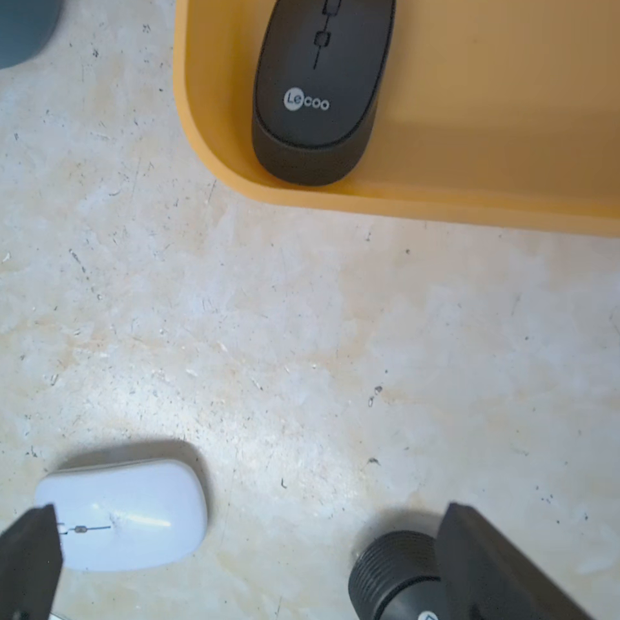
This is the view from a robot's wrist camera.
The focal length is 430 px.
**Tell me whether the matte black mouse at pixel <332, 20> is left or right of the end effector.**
Right

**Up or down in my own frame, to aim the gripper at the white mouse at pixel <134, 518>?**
Down

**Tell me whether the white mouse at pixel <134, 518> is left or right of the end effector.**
Left

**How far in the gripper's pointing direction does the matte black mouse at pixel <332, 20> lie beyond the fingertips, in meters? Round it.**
0.15m

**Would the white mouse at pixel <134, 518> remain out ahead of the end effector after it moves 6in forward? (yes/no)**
No

